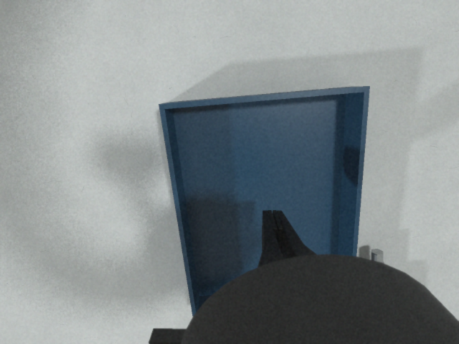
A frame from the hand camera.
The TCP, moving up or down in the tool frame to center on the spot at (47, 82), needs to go 3.4 inches up.
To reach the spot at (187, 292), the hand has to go left.
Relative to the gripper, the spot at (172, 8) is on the left.
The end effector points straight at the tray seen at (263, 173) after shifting 0.1 inches to the left and 0.8 inches up.
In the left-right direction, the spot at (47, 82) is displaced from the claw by 6.0 inches to the left.
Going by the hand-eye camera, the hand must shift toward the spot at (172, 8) up.
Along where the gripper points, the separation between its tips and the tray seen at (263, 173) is 1.5 inches.
